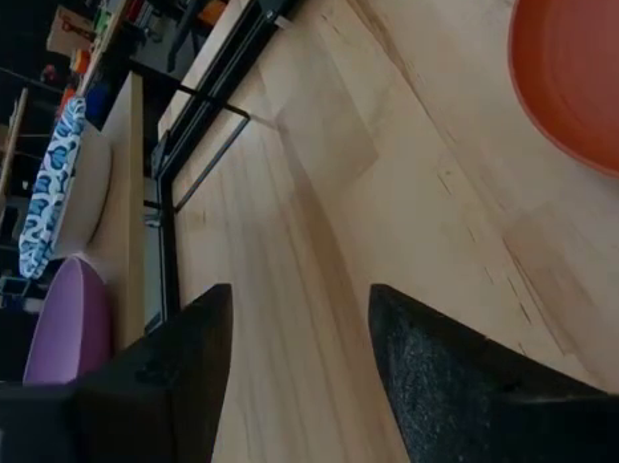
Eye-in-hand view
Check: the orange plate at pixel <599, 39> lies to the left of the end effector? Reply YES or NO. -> NO
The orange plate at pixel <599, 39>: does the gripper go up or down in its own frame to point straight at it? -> up
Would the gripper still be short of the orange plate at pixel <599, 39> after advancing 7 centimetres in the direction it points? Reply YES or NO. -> YES
